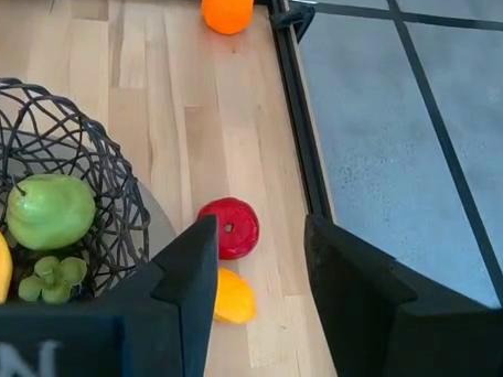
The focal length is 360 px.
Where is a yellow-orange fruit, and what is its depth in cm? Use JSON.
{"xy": [233, 294], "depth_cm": 35.7}
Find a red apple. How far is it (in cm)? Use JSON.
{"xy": [229, 226], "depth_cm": 36.9}
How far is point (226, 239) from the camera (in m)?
0.37
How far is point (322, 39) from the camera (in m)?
1.66
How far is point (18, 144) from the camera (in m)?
0.38
